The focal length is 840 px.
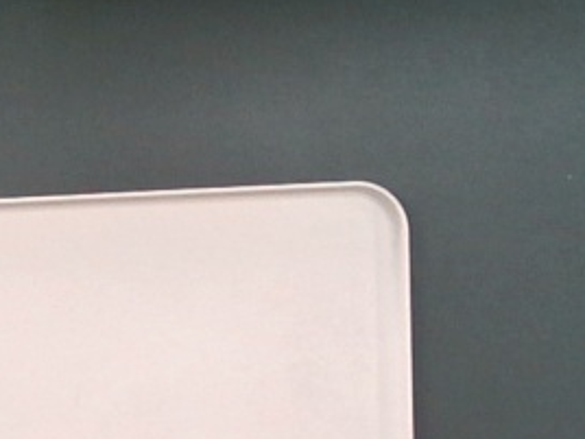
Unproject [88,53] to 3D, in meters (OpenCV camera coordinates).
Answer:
(-0.135, -0.109, 0.557)

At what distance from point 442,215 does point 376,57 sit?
11.2cm

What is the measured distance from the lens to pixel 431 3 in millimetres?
591

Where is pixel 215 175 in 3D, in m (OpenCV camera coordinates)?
(-0.053, -0.028, 0.565)

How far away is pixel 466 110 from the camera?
0.590 meters

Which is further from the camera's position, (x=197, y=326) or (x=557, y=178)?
(x=557, y=178)

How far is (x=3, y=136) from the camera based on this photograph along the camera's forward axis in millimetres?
546

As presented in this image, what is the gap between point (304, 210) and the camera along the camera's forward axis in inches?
22.52

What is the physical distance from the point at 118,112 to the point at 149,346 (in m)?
0.156

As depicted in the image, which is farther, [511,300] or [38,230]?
[511,300]

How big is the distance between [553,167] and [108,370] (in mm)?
323

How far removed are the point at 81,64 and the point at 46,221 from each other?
0.106m

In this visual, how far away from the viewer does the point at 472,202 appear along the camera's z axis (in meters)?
0.588

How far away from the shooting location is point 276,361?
0.565 m

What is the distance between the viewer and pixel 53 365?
1.780 ft

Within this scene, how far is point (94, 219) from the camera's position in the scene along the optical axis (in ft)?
1.810

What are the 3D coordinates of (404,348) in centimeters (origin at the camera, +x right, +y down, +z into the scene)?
(7.3, 8.7, 57.6)

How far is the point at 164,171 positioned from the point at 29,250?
0.104m

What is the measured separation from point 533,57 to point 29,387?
397mm

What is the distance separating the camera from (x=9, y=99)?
21.58 inches
